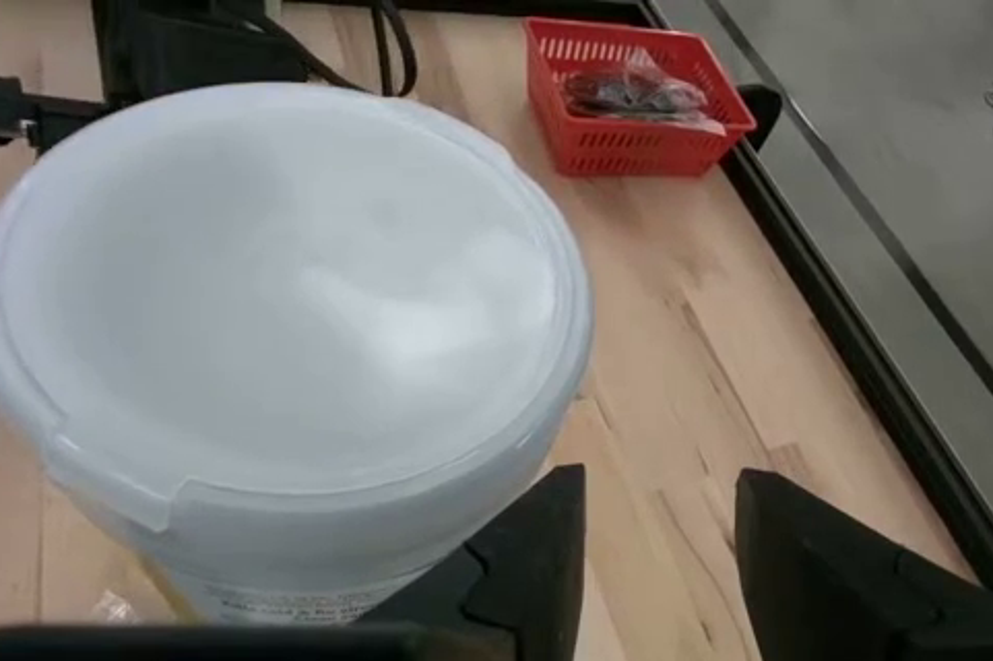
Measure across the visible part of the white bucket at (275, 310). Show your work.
Physical size ≈ 10.9 cm
Edges: (72, 496), (501, 147)
Size in pixels = √((501 − 72)² + (496 − 147)²) = 553 px
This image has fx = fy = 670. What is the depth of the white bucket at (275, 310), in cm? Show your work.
Depth = focal length × physical size / size in pixels = 670 × 10.9 / 553 = 13.2 cm
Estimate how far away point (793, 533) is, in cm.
8.1
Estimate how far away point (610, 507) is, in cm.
35.2
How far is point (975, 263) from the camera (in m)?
2.196
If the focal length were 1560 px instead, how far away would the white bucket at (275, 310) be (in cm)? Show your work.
Depth = focal length × physical size / size in pixels = 1560 × 10.9 / 553 = 30.7 cm
